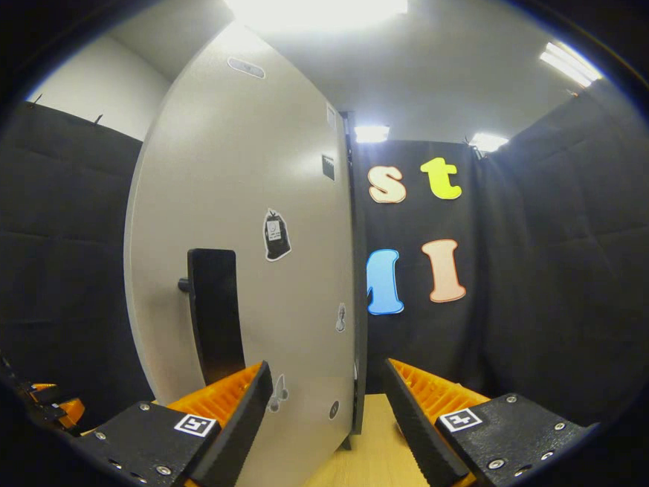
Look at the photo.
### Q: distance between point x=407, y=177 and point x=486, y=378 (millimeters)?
about 1126 mm

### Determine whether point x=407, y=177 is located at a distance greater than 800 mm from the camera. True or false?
true

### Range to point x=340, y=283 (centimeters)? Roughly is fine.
about 35 cm

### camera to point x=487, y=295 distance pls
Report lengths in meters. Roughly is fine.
about 0.83 m

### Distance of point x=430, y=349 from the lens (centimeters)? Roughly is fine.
about 82 cm

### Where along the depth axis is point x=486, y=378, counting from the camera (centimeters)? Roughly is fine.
about 67 cm

